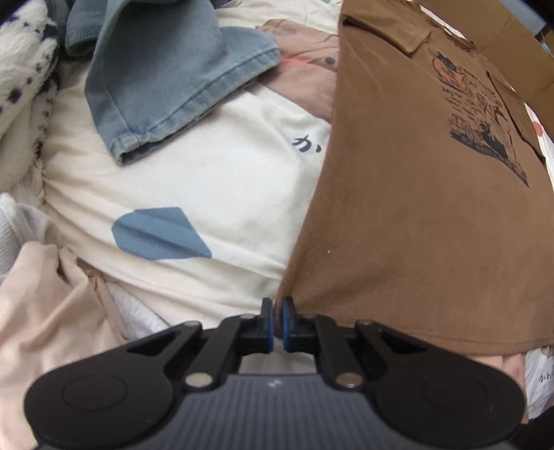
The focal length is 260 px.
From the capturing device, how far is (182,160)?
0.209 meters

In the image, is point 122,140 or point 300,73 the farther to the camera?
point 300,73

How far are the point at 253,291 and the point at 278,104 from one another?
178mm

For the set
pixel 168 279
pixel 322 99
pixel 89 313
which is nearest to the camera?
pixel 89 313

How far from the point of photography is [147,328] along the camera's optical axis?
0.192 meters

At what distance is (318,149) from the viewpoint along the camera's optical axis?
22.1cm

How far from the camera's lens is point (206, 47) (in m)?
0.201

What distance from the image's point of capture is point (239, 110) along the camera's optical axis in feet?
0.710

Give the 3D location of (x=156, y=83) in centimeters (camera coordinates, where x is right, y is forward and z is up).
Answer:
(-11.6, 20.4, 16.2)

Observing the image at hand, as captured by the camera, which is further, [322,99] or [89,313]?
[322,99]

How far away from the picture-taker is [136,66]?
7.84 inches

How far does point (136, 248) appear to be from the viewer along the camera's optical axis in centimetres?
19.4

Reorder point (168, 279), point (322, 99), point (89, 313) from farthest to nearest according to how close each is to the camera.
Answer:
point (322, 99) > point (168, 279) > point (89, 313)

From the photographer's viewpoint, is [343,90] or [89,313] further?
[343,90]

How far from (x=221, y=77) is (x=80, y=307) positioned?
23.1cm

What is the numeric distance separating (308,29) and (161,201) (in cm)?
31.7

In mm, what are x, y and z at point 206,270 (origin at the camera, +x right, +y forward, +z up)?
(-50, 196, -21)

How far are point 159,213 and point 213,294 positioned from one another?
0.261 feet

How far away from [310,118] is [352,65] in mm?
106

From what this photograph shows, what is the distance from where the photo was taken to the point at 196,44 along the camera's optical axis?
7.83 inches

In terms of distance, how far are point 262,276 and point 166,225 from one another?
0.287 ft

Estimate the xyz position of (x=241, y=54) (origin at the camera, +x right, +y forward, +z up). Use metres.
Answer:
(-0.030, 0.209, 0.192)

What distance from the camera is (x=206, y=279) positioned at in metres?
0.196
